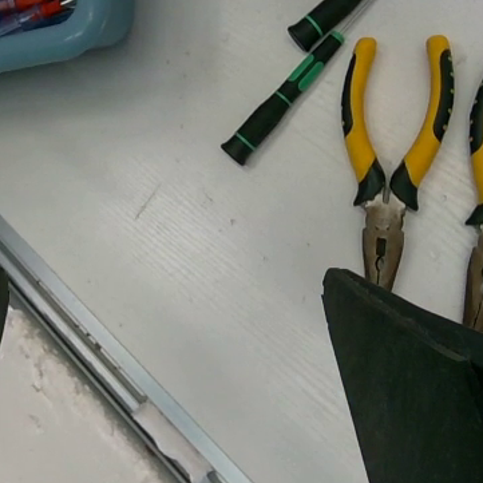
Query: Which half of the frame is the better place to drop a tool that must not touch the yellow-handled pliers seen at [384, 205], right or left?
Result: left
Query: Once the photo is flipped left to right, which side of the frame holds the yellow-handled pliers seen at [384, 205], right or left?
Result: left
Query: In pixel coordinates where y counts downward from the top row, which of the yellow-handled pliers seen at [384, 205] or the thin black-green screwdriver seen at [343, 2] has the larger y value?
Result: the yellow-handled pliers
